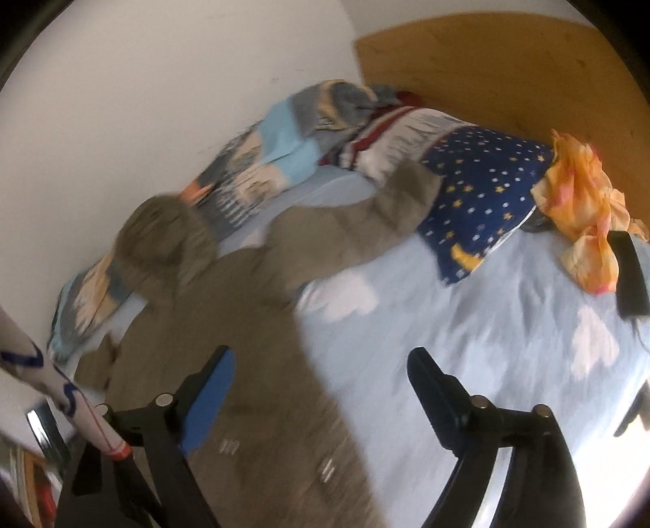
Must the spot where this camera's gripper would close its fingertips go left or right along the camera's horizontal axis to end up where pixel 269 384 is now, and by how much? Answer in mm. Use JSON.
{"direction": "left", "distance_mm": 62}

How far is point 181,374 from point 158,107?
1.060 metres

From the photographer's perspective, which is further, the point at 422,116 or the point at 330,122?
the point at 330,122

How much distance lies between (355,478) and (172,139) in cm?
123.3

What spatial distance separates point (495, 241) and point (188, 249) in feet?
2.065

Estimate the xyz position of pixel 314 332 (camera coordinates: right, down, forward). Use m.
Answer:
(-0.009, 0.072, 0.343)

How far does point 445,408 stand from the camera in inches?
2.65

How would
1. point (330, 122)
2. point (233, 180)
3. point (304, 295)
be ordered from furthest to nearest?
point (233, 180) > point (330, 122) > point (304, 295)

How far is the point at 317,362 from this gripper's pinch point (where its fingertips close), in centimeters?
19.4

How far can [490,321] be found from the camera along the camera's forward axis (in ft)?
0.842

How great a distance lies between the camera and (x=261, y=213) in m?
0.652

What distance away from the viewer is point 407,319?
0.308m

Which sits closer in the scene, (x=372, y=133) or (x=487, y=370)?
(x=487, y=370)

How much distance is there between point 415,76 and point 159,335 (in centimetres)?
103.0

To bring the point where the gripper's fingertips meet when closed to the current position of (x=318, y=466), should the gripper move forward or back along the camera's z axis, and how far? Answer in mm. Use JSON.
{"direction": "forward", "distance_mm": 62}

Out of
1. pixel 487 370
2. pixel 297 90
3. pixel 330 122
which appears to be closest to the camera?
pixel 487 370

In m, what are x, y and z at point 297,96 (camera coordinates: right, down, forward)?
(-0.063, -0.502, 0.544)

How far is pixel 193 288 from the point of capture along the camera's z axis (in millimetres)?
496

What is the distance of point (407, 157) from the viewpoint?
0.475 meters

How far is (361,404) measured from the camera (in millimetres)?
254

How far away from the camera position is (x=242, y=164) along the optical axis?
64.7 centimetres

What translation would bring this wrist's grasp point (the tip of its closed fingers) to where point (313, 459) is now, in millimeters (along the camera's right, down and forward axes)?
(-8, 145, 78)

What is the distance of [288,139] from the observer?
0.582 metres

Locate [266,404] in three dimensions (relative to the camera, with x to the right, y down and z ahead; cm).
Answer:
(-6.2, 14.1, 25.6)

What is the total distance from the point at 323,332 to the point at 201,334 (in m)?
0.211

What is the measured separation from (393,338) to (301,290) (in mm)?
172

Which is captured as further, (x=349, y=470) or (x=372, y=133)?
(x=372, y=133)
